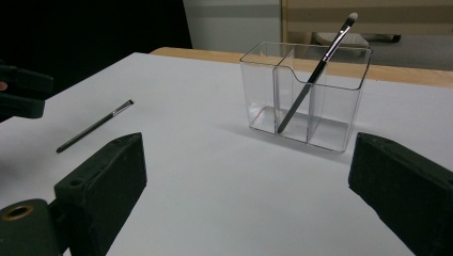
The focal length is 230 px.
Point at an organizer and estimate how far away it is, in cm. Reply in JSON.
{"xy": [279, 64], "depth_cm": 25.8}
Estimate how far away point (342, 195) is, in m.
0.226
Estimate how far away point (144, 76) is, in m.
0.528
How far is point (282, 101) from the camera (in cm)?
26.5
